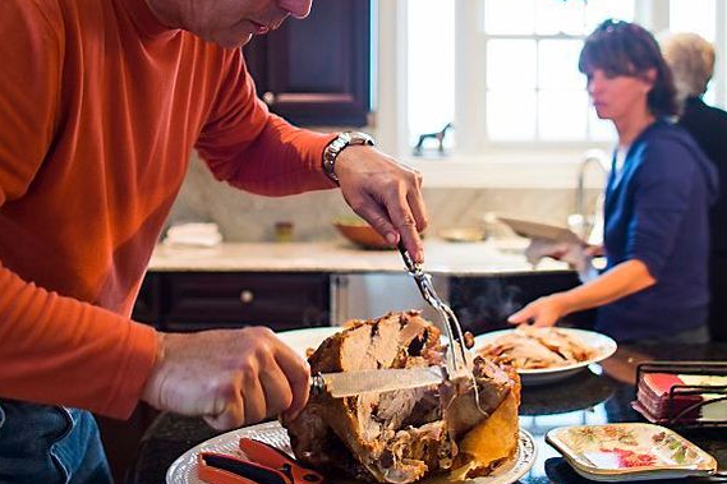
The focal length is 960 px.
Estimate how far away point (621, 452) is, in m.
1.222
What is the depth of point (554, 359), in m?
1.706
